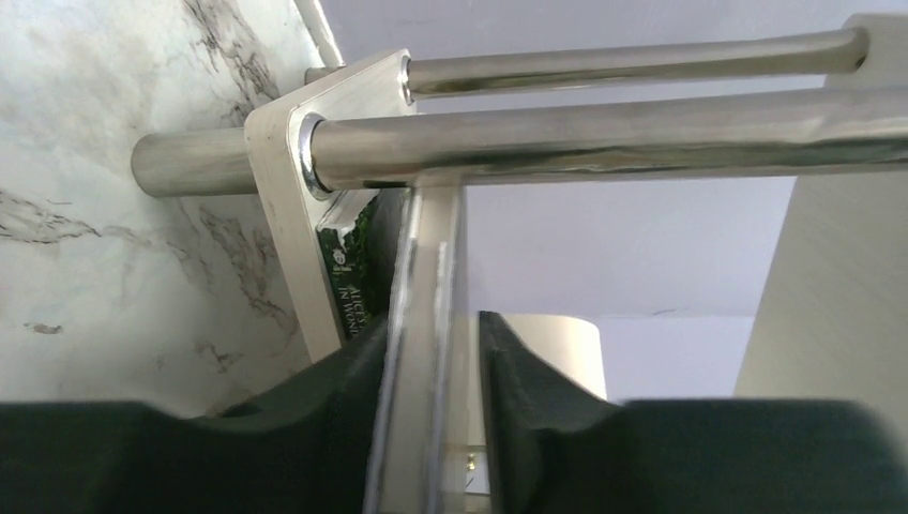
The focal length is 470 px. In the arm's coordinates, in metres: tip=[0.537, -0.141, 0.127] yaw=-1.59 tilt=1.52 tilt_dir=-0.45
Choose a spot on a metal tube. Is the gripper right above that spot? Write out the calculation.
Metal tube: at (821, 131)
Going straight down, the gripper lands at: (127, 326)
Gap right in the image ~ -0.013 m (as if seen from straight overhead; perspective puts the point's pixel right of the landing spot)
Gap up in the image ~ 0.053 m
Image right, in the arm's axes = (cos(yaw), sin(yaw)) = (cos(-1.59), sin(-1.59)) = (-0.019, -1.000)
Image up, in the arm's axes = (-sin(yaw), cos(yaw)) = (1.000, -0.019)
Move = gap right * image right + gap up * image up = -0.013 * (-0.019, -1.000) + 0.053 * (1.000, -0.019) = (0.053, 0.012) m
Target = tip + move = (0.537, -0.141) + (0.053, 0.012) = (0.590, -0.129) m
Length of the move = sqrt(0.053**2 + 0.012**2) = 0.054 m
Lined up (within 0.02 m)? 0.054 >= 0.02, so no
